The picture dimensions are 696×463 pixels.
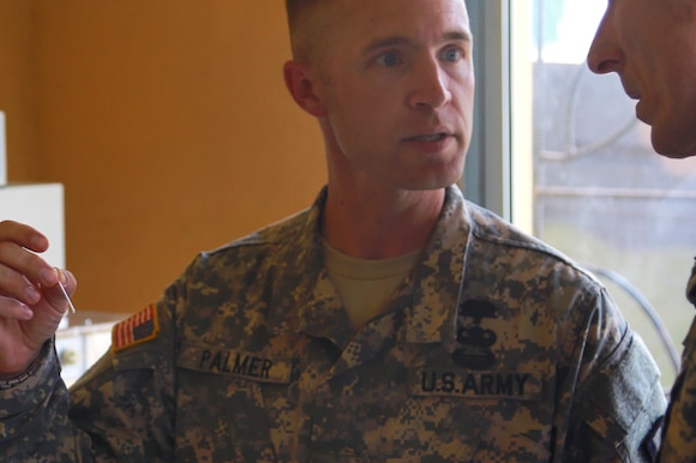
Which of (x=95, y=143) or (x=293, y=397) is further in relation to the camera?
(x=95, y=143)

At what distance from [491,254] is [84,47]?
6.29ft

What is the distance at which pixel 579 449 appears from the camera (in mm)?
1399

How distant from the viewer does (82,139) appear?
3.24m

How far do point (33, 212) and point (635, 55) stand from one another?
4.56 ft

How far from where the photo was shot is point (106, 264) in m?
3.21

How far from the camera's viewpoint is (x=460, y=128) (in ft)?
5.01

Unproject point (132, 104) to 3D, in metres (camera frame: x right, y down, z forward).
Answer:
(-0.50, -0.30, 3.17)

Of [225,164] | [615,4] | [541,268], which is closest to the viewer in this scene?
[615,4]

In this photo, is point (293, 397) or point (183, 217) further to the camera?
point (183, 217)

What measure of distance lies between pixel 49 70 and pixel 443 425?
208 cm

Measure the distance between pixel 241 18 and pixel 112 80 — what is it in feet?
1.27

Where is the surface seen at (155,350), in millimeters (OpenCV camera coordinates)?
(-222, 138, 1558)

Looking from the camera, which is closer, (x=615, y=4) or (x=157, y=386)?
(x=615, y=4)

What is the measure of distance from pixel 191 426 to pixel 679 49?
2.48 feet

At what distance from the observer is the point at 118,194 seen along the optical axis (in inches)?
126

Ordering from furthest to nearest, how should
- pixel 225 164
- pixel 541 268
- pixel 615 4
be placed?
pixel 225 164
pixel 541 268
pixel 615 4

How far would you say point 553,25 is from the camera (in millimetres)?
2825

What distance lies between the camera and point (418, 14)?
5.12ft

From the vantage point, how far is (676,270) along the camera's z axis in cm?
274

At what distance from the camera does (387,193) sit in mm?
1559

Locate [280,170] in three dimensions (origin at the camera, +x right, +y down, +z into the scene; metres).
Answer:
(-0.15, -0.13, 2.98)

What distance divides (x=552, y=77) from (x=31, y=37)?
1.28 metres
